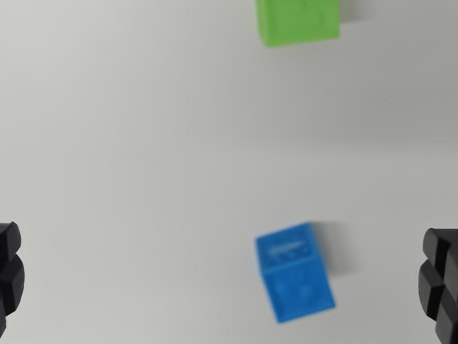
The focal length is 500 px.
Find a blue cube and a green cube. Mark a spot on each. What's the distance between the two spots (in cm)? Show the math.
Blue cube: at (294, 272), depth ≈ 42.2 cm
Green cube: at (297, 1), depth ≈ 36.1 cm
Difference across the image ≈ 21.3 cm
Depth difference = 42.2 - 36.1 = 6.1 cm
Distance = √(difference across the image² + depth difference²) = √(21.3² + 6.1²) = 22.2 cm
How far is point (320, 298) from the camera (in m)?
0.426
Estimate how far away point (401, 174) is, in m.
0.456
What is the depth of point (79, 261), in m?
0.472
